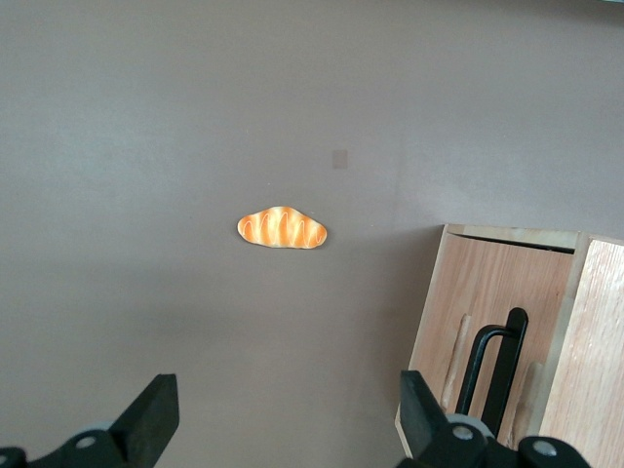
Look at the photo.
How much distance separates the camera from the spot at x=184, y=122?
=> about 589 millimeters
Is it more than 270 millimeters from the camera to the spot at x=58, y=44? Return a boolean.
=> true
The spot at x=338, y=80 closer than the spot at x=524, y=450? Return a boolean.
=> false
